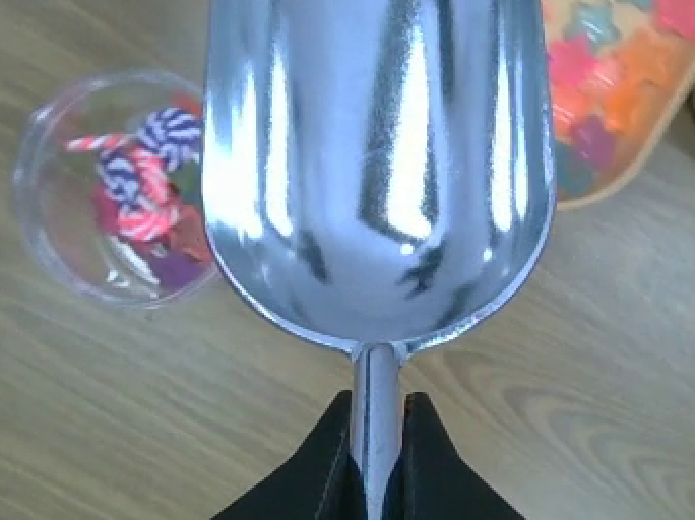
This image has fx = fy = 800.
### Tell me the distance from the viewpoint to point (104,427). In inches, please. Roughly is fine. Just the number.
14

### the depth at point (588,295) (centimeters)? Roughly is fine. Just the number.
32

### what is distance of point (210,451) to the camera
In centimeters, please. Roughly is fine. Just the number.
34

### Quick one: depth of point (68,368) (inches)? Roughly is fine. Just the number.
14

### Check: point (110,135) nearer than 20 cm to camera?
no

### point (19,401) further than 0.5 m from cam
no

